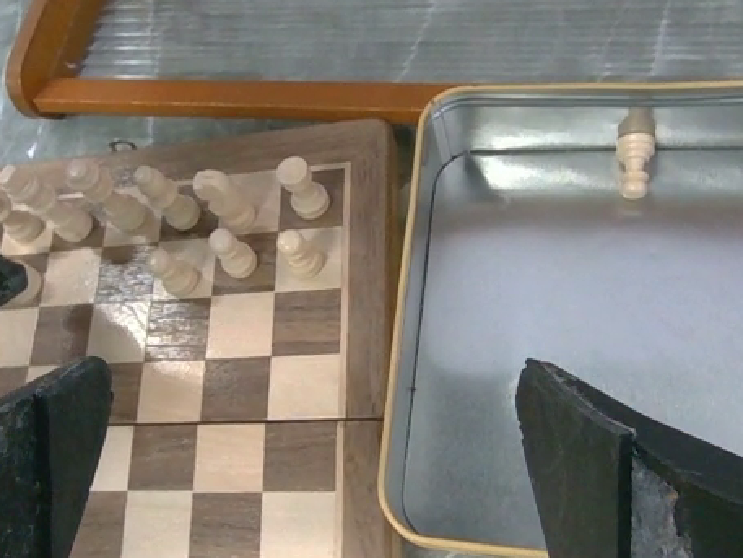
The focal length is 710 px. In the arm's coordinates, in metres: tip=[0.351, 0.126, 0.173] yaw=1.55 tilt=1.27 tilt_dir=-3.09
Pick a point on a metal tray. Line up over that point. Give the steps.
Metal tray: pixel (677, 313)
Going straight down, the gripper lands at: (413, 471)
Gap right in the picture ~ 0.111 m
Gap up in the picture ~ 0.063 m
Picture right, in the arm's axes = (cos(yaw), sin(yaw)) = (cos(1.55), sin(1.55)) = (0.021, 1.000)
Picture up, in the arm's axes = (-sin(yaw), cos(yaw)) = (-1.000, 0.021)
Move = gap right * picture right + gap up * picture up = 0.111 * (0.021, 1.000) + 0.063 * (-1.000, 0.021) = (-0.061, 0.112) m
New position = tip + move = (0.351, 0.126) + (-0.061, 0.112) = (0.290, 0.238) m
Distance to move = sqrt((-0.061)**2 + 0.112**2) = 0.128 m
Lined up before the move (within 0.02 m)? 0.128 >= 0.02, so no
